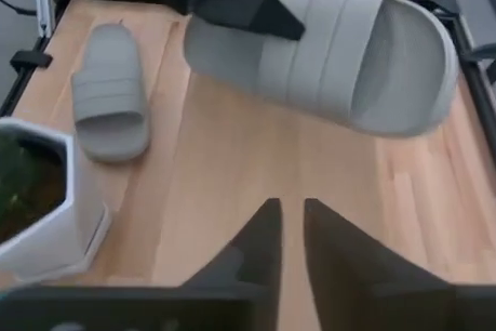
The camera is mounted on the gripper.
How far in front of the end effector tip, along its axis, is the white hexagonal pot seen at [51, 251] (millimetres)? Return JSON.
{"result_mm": 185}
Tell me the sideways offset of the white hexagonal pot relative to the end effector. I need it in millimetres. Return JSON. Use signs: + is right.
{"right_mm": -216}
